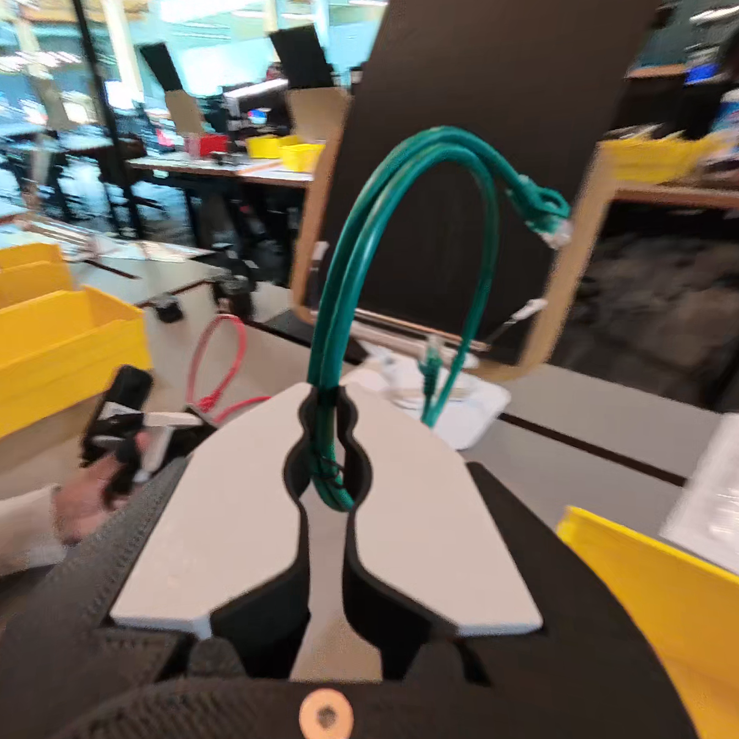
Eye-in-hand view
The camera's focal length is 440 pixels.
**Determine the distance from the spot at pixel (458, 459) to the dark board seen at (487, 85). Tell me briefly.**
Estimated: 1.6 ft.

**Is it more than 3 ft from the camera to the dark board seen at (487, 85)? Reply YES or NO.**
NO

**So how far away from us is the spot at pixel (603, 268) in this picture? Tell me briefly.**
10.4 ft from the camera.

